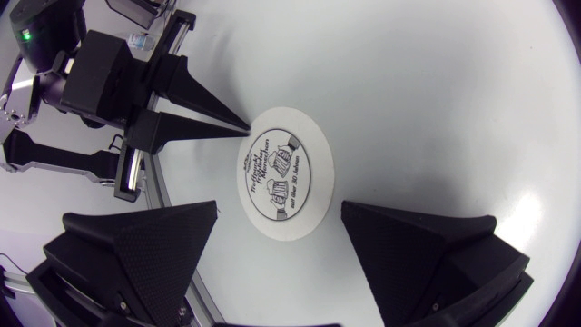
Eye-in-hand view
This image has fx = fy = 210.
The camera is 107 mm above the table.
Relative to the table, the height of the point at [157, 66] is 84 mm.
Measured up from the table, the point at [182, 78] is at 65 mm.
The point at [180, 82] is 66 mm above the table.
